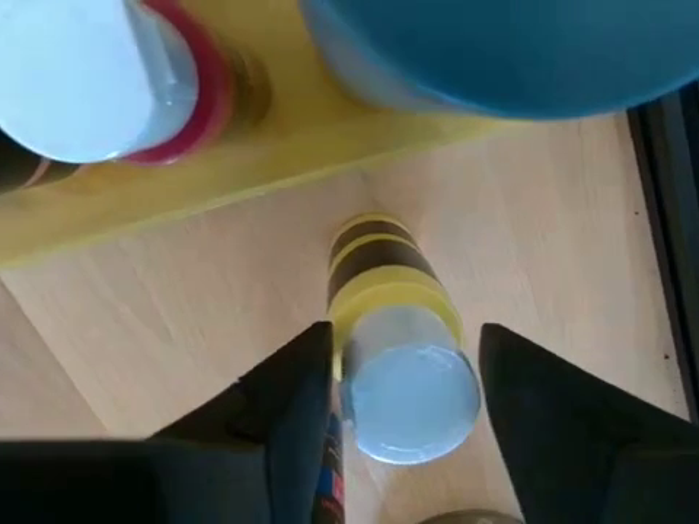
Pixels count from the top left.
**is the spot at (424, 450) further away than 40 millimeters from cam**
Yes.

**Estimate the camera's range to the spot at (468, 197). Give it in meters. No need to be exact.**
0.18 meters.

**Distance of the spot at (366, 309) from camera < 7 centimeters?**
No.

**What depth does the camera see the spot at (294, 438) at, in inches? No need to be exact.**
3 inches.

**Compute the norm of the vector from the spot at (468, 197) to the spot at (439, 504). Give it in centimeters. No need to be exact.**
15 centimeters.

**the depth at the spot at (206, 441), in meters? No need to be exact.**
0.06 meters.

